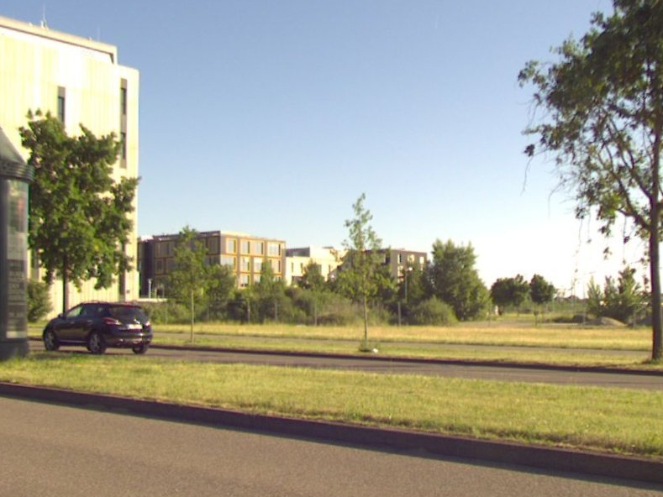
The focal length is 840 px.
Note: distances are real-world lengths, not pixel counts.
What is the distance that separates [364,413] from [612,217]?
18365 millimetres

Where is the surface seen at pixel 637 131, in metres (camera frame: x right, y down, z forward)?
(8.76, -3.24, 24.00)

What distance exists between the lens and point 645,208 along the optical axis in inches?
976

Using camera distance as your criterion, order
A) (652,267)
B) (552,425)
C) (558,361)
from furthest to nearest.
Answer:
(558,361) > (652,267) > (552,425)

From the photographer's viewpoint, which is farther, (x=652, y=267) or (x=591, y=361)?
(x=591, y=361)

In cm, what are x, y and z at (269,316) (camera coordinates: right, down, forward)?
(-532, 576, 7252)

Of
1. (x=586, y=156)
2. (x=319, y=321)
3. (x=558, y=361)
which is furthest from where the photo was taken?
(x=319, y=321)

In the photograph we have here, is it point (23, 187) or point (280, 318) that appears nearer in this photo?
point (23, 187)

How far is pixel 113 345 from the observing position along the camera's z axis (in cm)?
2627

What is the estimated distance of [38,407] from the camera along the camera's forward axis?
40.4ft

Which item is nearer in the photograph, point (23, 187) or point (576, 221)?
point (23, 187)

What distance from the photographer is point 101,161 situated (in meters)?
41.3

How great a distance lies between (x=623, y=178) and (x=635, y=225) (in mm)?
2604

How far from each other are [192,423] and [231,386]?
106 inches

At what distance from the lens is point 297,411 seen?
32.0 ft

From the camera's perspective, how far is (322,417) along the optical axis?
9.34 m

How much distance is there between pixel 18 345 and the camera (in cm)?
1866

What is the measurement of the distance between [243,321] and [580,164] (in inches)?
2012

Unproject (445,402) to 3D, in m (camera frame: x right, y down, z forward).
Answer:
(1.40, 1.84, 10.18)

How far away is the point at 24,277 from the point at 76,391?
737cm

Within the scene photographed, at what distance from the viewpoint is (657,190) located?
71.7 ft

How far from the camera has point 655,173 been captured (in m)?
21.8

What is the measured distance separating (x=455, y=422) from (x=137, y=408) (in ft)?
15.1
